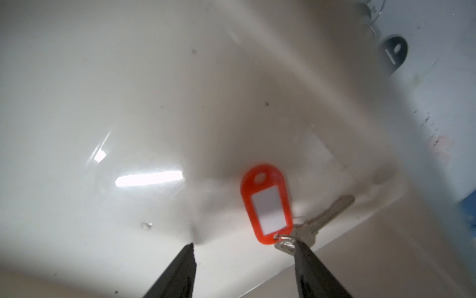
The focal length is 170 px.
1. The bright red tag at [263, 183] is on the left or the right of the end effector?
right
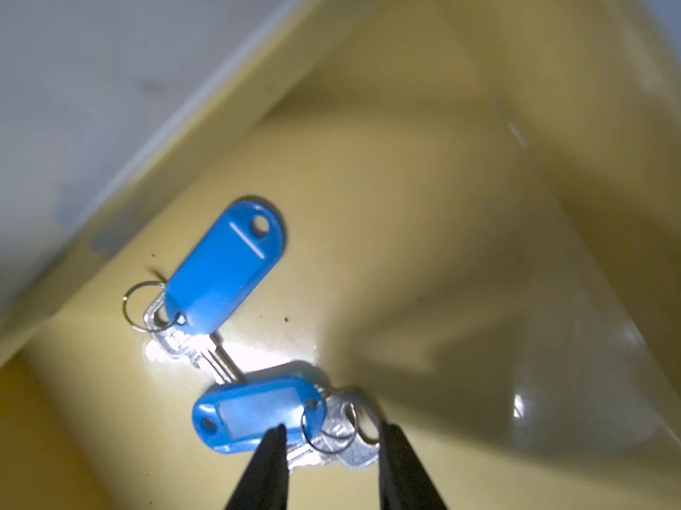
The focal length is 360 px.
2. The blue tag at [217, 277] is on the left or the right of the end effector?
left
